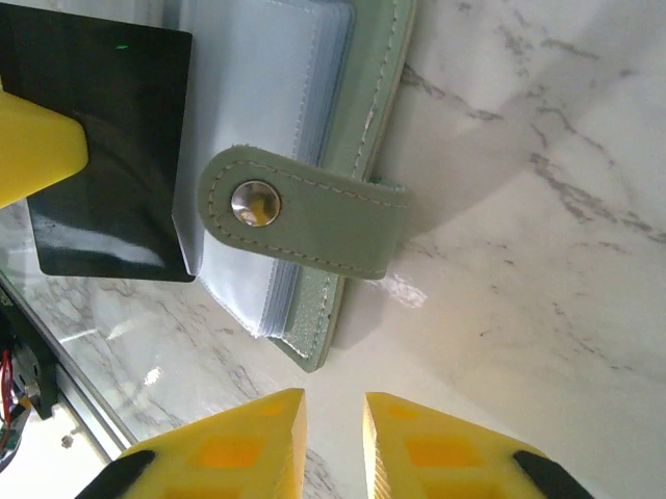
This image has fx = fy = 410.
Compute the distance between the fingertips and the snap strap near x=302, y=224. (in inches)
Approximately 1.8 inches.
